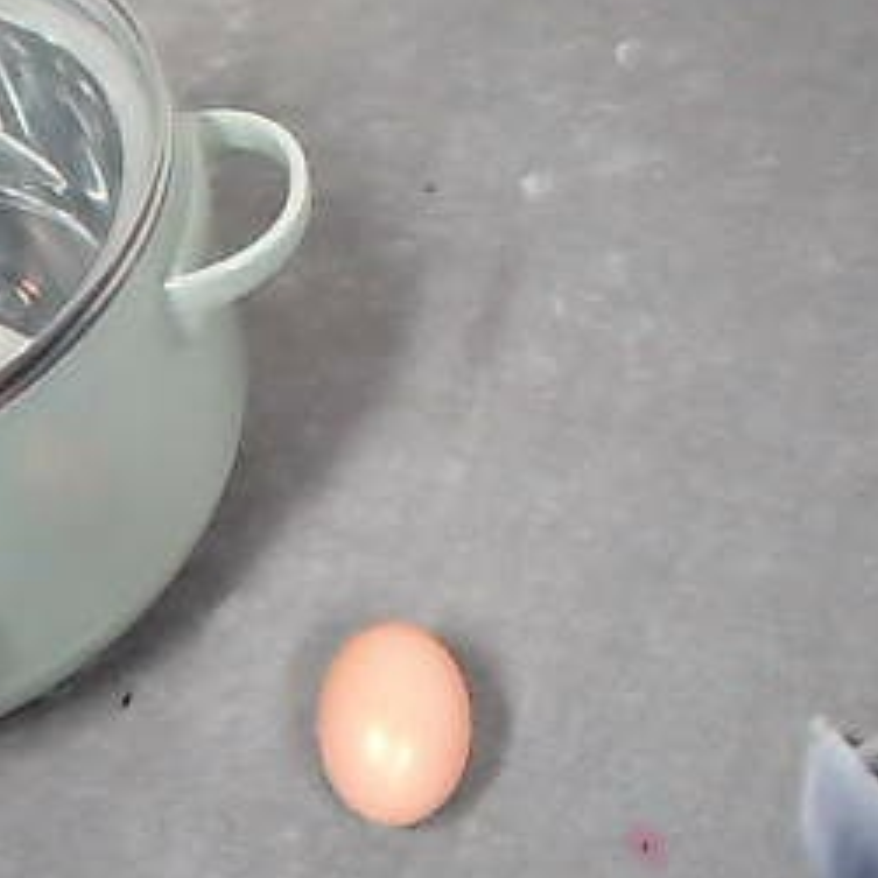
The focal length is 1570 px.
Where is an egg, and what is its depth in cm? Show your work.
Position in the image: (397, 697)
Endpoints: (395, 624), (395, 823)
Size in pixels = 823 - 624 = 199 px
Physical size ≈ 5.5 cm
Distance = focal length × physical size / size in pixels = 1570 × 5.5 / 199 = 43.4 cm
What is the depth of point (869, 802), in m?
0.124
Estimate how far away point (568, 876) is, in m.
0.429
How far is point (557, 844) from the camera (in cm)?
43.5
